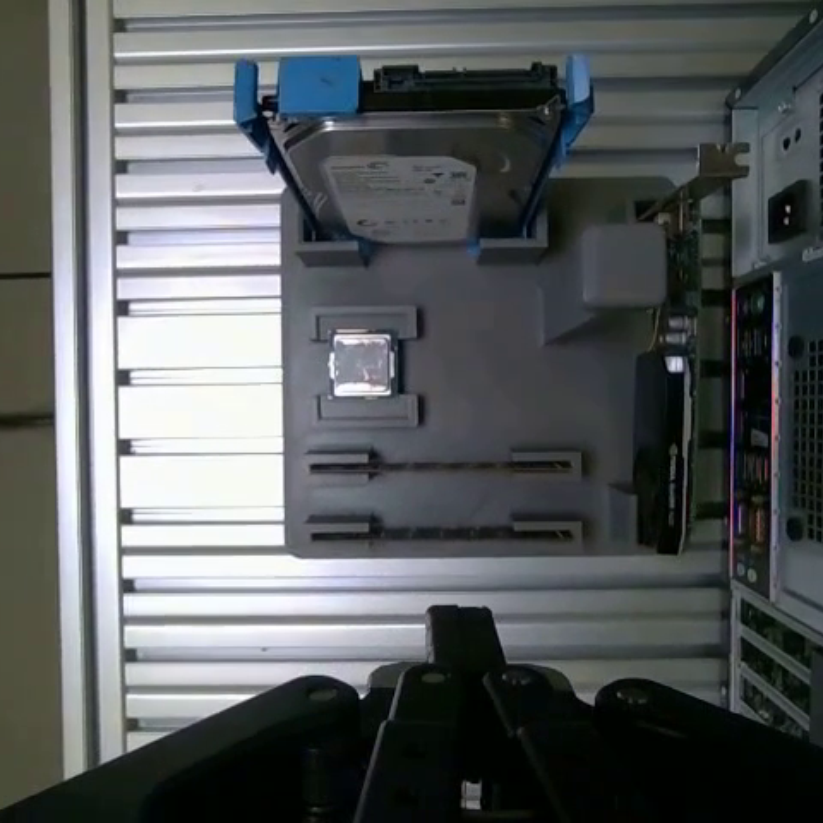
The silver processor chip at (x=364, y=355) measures 4 cm across.
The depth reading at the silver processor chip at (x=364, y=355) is 36 cm.
